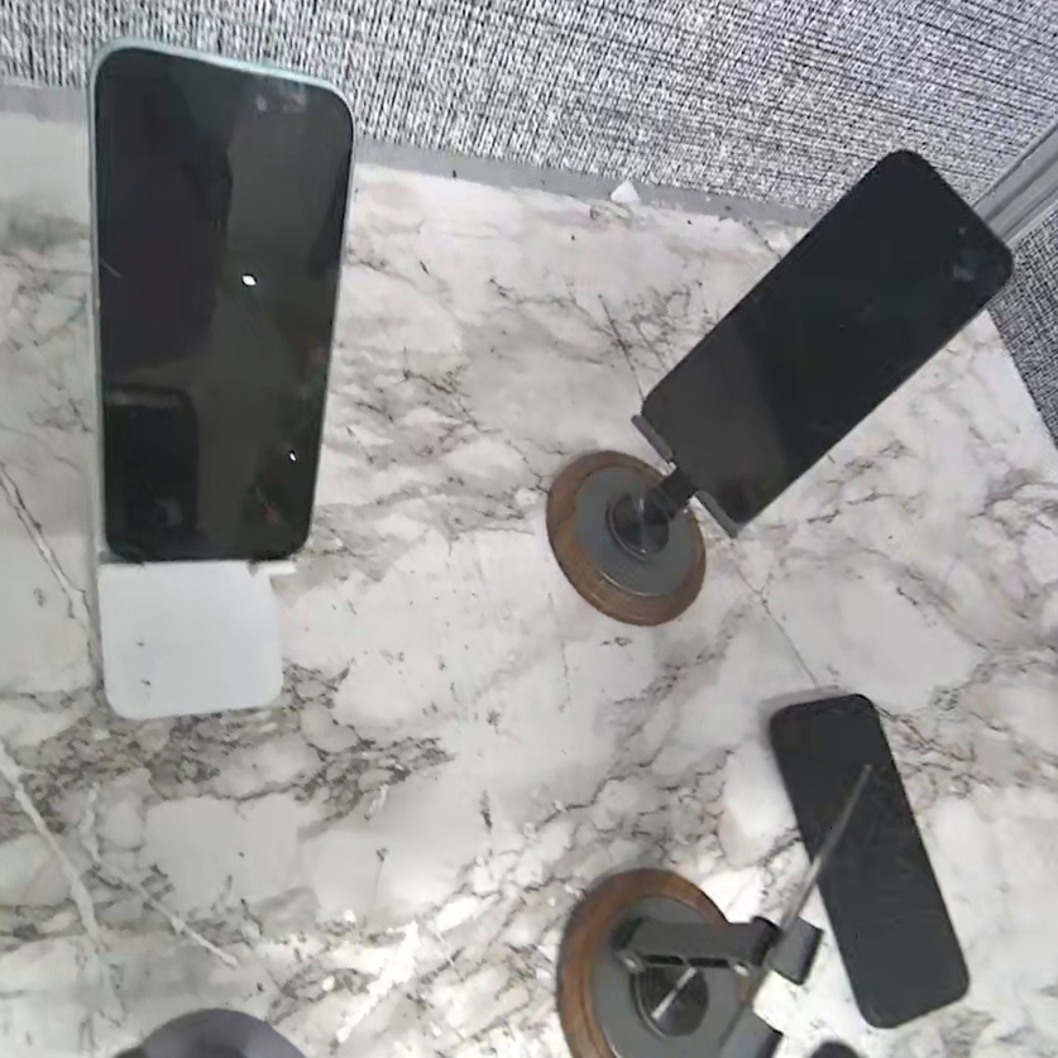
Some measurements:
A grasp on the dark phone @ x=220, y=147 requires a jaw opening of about 2.7 inches.
